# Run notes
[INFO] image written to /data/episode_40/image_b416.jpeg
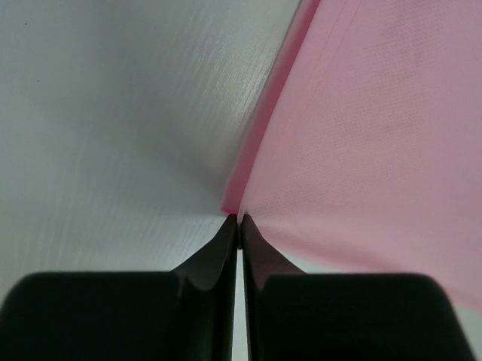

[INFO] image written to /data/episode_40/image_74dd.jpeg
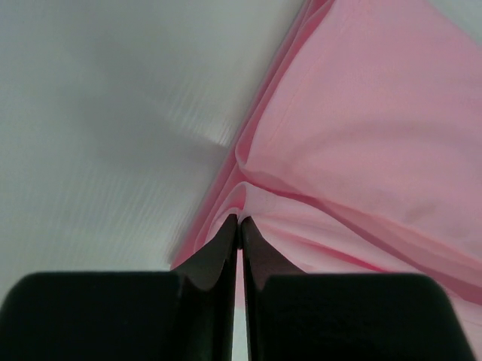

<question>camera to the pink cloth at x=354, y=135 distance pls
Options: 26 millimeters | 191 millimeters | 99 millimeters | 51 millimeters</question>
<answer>191 millimeters</answer>
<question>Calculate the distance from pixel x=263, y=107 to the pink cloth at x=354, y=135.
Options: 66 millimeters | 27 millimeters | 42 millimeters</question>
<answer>66 millimeters</answer>
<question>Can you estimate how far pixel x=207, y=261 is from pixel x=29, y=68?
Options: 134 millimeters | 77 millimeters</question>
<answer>134 millimeters</answer>
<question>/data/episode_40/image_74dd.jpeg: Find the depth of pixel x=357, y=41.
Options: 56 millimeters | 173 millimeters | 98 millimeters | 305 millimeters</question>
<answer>173 millimeters</answer>
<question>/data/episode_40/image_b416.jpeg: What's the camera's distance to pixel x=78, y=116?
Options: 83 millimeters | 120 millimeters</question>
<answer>120 millimeters</answer>
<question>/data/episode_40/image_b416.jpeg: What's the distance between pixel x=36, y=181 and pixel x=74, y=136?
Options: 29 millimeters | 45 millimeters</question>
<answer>29 millimeters</answer>
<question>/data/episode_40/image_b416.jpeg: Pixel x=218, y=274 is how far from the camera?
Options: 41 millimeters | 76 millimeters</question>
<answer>76 millimeters</answer>
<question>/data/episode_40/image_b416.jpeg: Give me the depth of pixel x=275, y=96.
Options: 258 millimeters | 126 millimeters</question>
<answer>126 millimeters</answer>
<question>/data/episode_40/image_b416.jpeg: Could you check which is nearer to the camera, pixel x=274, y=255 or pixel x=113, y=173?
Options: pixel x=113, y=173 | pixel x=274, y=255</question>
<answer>pixel x=274, y=255</answer>
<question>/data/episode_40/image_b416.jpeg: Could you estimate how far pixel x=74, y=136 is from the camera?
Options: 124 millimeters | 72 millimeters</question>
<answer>124 millimeters</answer>
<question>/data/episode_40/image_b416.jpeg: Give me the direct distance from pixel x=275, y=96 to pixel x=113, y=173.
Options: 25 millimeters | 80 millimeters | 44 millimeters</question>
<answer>80 millimeters</answer>
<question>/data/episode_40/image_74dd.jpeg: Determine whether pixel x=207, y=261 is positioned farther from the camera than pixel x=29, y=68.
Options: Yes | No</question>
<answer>No</answer>
